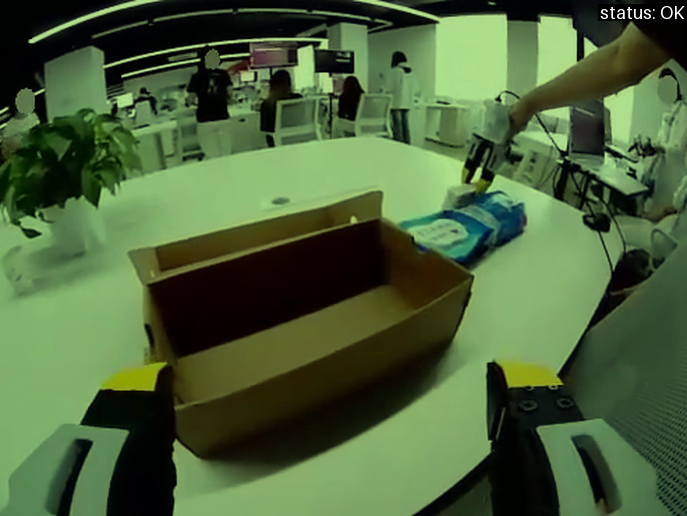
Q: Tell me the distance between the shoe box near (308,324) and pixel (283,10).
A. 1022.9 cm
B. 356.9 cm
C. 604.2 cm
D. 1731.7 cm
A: C
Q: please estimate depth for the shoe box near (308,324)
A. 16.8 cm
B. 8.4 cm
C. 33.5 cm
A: C
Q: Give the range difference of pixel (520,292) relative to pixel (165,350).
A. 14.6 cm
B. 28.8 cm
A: A
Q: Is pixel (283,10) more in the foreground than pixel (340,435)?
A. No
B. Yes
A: A
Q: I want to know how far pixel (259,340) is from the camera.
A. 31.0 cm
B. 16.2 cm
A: A
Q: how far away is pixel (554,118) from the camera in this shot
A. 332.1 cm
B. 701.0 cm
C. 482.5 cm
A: A
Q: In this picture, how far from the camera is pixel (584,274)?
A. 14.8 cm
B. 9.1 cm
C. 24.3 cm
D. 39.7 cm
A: D
